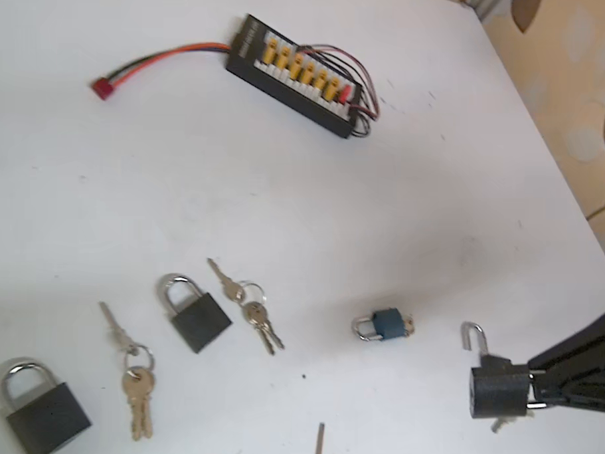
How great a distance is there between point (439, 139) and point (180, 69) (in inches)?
12.59

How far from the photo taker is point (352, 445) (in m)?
0.317

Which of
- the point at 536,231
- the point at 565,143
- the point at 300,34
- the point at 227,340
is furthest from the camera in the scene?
the point at 565,143

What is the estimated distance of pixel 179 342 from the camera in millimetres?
297

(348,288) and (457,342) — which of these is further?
(457,342)

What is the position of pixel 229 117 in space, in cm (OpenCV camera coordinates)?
(-6.6, -9.0, 41.7)

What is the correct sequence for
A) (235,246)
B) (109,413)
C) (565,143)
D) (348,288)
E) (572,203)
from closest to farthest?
(109,413) < (235,246) < (348,288) < (572,203) < (565,143)

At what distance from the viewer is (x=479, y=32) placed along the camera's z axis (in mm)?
774

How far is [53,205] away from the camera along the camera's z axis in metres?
0.305

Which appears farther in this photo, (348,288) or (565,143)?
(565,143)

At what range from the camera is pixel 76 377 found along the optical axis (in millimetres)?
260

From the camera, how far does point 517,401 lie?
21.8cm

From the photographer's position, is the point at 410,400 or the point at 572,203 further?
the point at 572,203

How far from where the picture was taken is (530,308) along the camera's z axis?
19.42 inches

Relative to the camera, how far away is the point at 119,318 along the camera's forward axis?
0.944 feet

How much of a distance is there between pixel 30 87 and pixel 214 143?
0.137 meters

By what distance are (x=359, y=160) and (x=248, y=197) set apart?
0.477ft

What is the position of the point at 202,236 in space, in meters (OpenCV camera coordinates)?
(-0.076, 0.009, 0.345)

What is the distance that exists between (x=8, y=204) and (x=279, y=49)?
280 millimetres

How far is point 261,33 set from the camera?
46.5 cm

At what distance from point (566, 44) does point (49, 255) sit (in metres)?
0.805

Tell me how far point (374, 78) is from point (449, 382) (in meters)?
0.347

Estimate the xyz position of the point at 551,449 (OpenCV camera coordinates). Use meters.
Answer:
(0.243, 0.203, 0.408)
